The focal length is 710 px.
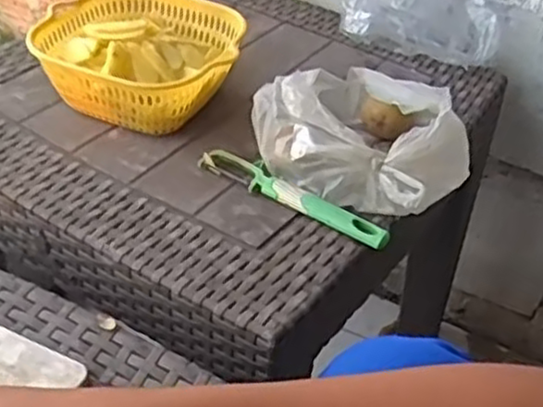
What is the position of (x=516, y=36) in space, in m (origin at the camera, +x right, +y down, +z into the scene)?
(0.279, -0.190, 0.799)

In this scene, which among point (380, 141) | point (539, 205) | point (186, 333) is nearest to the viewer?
point (186, 333)

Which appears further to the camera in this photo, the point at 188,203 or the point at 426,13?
the point at 426,13

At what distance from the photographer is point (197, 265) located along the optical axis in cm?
52.6

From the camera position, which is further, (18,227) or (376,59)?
(376,59)

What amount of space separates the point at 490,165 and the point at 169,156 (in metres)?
0.475

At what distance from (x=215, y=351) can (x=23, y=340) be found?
0.450 ft

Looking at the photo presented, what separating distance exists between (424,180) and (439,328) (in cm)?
53.9

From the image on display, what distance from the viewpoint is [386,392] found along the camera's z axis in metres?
0.302

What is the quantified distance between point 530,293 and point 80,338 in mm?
727

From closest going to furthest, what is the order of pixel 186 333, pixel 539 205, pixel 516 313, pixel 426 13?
1. pixel 186 333
2. pixel 426 13
3. pixel 539 205
4. pixel 516 313

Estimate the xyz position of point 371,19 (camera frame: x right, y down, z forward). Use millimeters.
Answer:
(102, -187, 721)

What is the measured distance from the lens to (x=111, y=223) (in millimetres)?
558

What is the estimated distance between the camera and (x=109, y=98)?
608 mm

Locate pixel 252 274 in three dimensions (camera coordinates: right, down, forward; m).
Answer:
(-0.014, 0.052, 0.524)

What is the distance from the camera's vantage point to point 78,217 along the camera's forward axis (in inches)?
22.08

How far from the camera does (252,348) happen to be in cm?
49.6

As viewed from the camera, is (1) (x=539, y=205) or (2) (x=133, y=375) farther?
(1) (x=539, y=205)

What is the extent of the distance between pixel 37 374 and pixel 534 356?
816mm

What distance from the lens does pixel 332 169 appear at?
0.580 metres

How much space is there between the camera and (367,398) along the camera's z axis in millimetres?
298

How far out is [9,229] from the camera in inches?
24.03

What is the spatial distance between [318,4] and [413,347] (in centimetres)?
60.1
